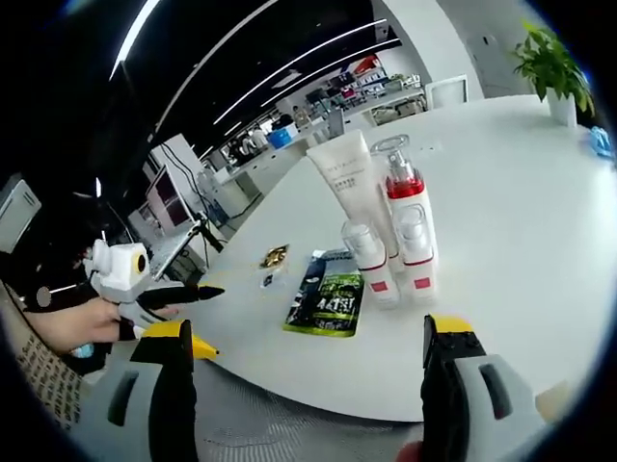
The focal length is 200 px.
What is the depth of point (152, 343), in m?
0.066
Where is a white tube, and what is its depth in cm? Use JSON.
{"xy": [341, 159], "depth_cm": 18.5}
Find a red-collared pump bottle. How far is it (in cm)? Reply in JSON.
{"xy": [403, 182], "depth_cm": 16.5}
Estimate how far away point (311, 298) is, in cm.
29.2
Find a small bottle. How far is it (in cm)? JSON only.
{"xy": [361, 238], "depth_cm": 16.4}
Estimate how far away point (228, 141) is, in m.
4.804
